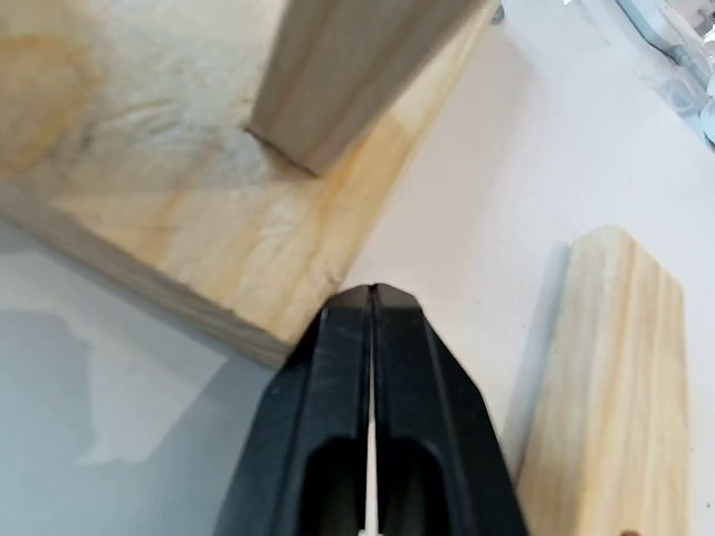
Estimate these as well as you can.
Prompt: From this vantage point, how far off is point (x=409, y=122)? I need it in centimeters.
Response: 11.3 cm or so.

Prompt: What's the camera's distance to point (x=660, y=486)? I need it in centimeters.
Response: Depth: 9.7 cm.

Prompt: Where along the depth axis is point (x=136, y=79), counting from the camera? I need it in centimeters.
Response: Its depth is about 7.5 cm.

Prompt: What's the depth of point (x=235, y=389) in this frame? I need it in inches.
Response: Somewhere near 3.1 in.

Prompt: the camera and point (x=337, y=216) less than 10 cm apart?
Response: Yep.

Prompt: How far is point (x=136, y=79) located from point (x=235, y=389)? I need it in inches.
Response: Just about 2.9 in.

